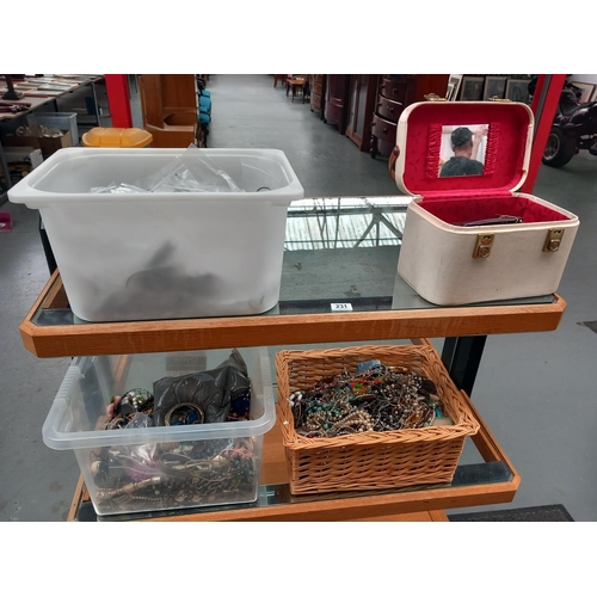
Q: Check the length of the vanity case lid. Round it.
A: 1 ft
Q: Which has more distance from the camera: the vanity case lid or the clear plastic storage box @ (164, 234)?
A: the vanity case lid
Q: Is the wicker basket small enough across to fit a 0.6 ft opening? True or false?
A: false
